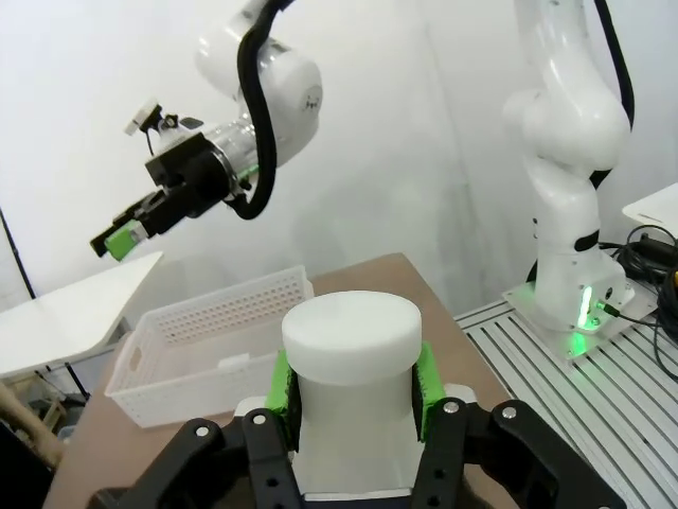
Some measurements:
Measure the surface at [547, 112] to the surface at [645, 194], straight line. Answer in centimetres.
~158.3 centimetres
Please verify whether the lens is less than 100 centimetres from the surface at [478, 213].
no
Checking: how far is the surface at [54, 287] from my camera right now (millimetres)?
~1310 millimetres
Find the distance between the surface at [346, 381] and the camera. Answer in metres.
~0.119 metres
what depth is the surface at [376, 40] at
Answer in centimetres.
~115.6 centimetres
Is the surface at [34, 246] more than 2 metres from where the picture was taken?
no
